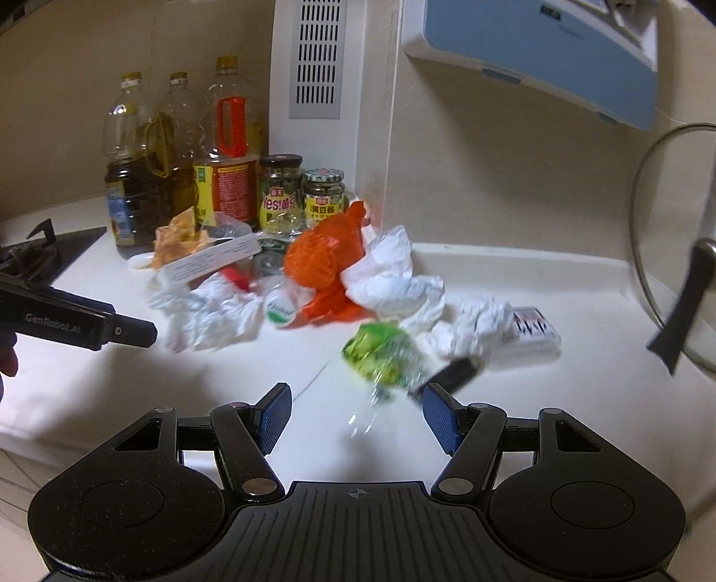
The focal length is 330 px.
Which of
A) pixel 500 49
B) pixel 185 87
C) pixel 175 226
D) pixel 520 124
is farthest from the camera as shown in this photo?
pixel 185 87

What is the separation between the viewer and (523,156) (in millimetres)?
321

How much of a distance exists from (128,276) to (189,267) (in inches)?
6.22

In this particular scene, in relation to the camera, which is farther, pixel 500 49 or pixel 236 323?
pixel 236 323

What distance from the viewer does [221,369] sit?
27.2 cm

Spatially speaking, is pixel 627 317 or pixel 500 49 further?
pixel 627 317

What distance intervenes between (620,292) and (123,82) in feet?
2.71

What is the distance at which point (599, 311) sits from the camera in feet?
1.27

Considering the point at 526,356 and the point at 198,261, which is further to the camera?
the point at 198,261

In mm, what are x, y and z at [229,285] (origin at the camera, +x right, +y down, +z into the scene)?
(-119, -24, 317)

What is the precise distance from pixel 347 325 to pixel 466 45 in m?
0.28

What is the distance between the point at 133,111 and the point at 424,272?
17.66 inches

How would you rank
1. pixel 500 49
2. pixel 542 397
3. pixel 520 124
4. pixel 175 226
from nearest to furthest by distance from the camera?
pixel 500 49 → pixel 542 397 → pixel 520 124 → pixel 175 226

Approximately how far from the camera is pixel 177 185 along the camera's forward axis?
45.4 cm

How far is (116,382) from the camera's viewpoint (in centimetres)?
24.5

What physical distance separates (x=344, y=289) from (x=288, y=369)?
0.10m

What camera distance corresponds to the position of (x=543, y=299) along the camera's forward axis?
0.40 meters

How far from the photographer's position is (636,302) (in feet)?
1.36

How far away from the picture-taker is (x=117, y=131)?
343 millimetres

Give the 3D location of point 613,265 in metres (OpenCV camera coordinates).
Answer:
(0.405, -0.068, 0.410)

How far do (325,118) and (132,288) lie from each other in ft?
1.24

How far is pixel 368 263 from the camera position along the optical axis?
1.060 ft

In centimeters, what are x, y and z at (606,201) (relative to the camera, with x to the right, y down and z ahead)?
(35.5, -15.1, 36.0)
